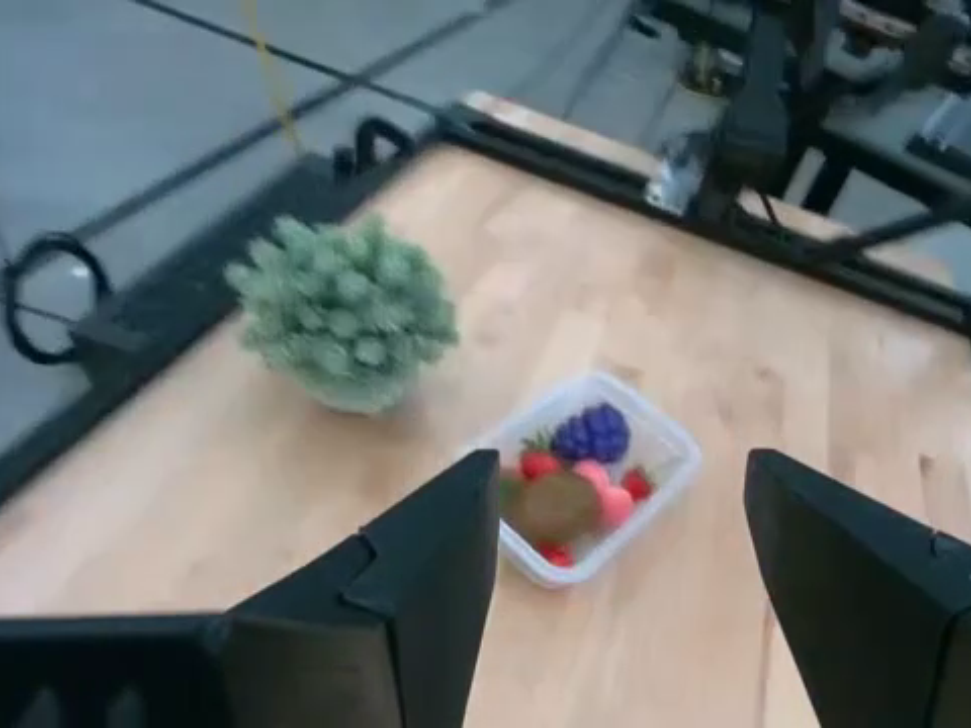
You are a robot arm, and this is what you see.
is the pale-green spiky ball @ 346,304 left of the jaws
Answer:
Yes.
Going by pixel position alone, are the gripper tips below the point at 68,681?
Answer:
No.
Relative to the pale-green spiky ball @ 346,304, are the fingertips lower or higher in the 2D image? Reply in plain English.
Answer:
In the 2D image, the fingertips appear lower than the pale-green spiky ball @ 346,304.
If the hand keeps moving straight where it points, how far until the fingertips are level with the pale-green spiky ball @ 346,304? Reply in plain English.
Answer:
Ignoring sideways offset, the pale-green spiky ball @ 346,304 is ahead of the fingertips along the tool axis by 32.6 cm.
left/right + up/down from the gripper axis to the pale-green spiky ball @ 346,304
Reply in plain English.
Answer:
To center the pale-green spiky ball @ 346,304 on the tool axis, the gripper moves 15.9 cm left and 5.2 cm down.
